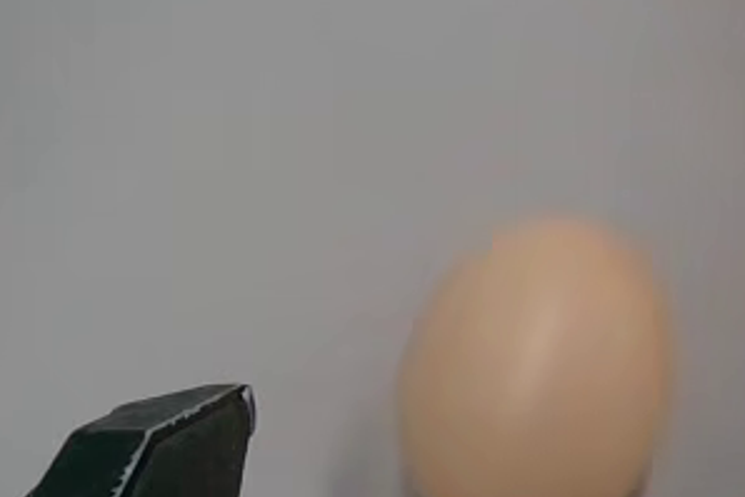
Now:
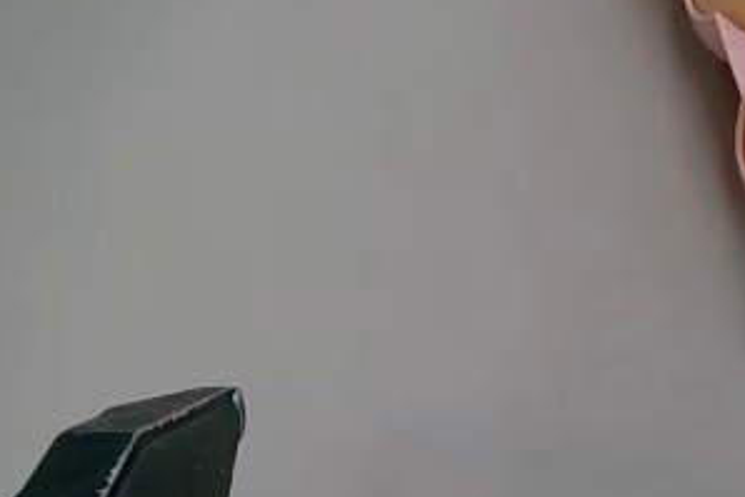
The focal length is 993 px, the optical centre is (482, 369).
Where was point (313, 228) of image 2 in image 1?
[302, 384]
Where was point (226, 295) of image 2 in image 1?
hidden
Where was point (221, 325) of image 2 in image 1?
out of view
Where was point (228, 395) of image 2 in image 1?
on the gripper
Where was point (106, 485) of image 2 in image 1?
on the gripper
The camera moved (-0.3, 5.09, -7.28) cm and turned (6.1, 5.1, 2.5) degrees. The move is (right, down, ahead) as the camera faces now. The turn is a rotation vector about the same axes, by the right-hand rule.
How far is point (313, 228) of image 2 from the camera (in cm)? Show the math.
Match in image 1: (302, 384)
Lens distortion: small
Corrected for the turn = (302, 384) rotated by (-6.1, -5.1, -2.5) degrees = (210, 502)
Shift in y = 502 - 228 = 274 px
Pixels from centre = 502 - 369 = 133 px
Depth = (focal length * move down - pixels from centre * move ahead) / shift = (993 * 5.09 - 133 * (-7.28)) / 274 = (5054.37 - (-968.24)) / 274 = 6022.61 / 274 = 22.0 cm
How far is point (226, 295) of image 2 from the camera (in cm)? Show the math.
Match in image 1: hidden, so can't triangulate
Estimated depth: about 21.3 cm
